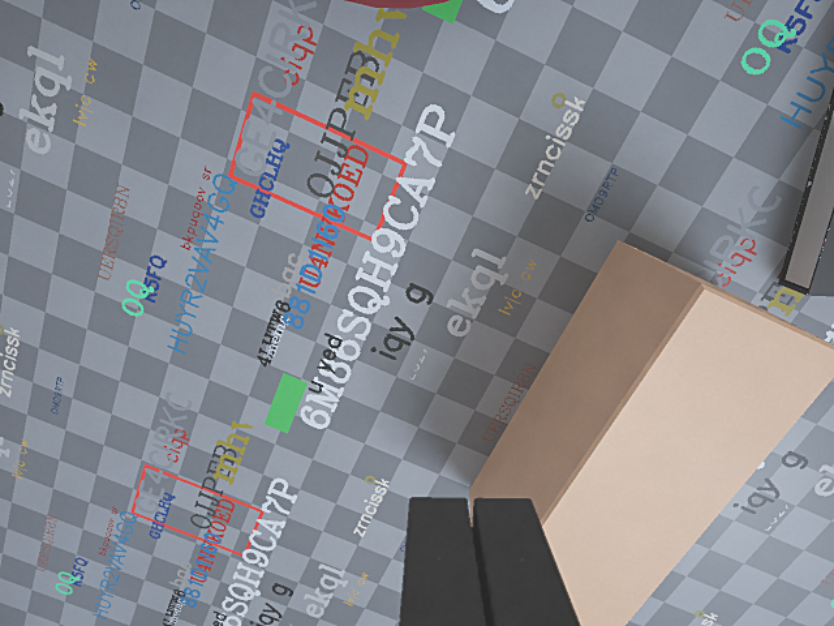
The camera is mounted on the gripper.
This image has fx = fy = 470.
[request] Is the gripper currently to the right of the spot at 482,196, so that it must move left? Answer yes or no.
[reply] no
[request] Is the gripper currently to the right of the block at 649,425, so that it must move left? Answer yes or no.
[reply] no
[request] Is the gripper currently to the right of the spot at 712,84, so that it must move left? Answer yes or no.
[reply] no
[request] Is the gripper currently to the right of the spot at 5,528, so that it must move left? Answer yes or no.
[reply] yes
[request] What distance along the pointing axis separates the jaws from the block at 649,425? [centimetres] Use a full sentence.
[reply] Along the gripper's pointing direction, the block at 649,425 lies ahead of the fingertips by 7.9 centimetres.
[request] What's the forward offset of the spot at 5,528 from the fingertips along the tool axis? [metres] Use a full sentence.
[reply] The spot at 5,528 lies ahead of the gripper tips, along the gripper axis, by 0.183 metres.
